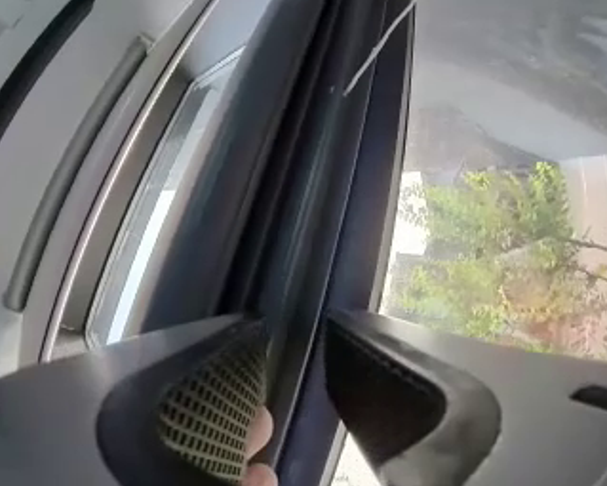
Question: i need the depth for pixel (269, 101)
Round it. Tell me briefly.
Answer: 12 cm from the camera.

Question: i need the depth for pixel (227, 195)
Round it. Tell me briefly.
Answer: 12 cm from the camera.

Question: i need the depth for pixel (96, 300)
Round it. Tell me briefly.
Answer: 62 cm from the camera.

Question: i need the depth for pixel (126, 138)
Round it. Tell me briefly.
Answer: 18 cm from the camera.

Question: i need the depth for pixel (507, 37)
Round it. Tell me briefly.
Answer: 21 cm from the camera.

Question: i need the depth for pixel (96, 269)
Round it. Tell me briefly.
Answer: 61 cm from the camera.

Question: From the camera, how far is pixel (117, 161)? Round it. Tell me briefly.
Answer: 18 cm or so.

